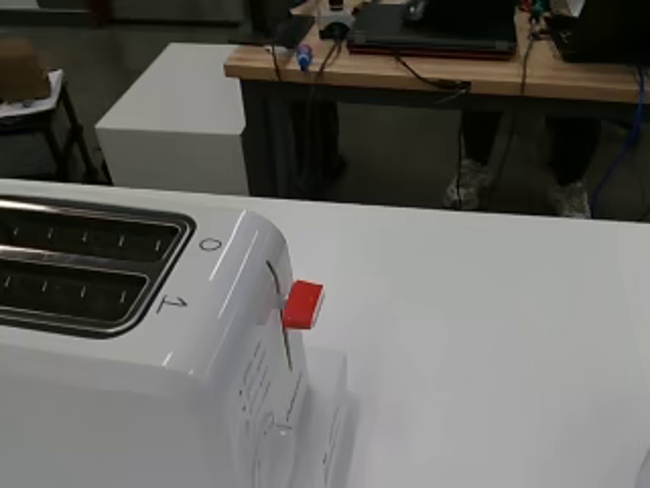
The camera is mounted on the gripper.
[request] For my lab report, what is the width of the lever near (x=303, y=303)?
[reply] Approx. 2.3 cm.
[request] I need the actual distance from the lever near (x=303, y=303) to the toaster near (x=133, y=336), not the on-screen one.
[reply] Approx. 11.4 cm.
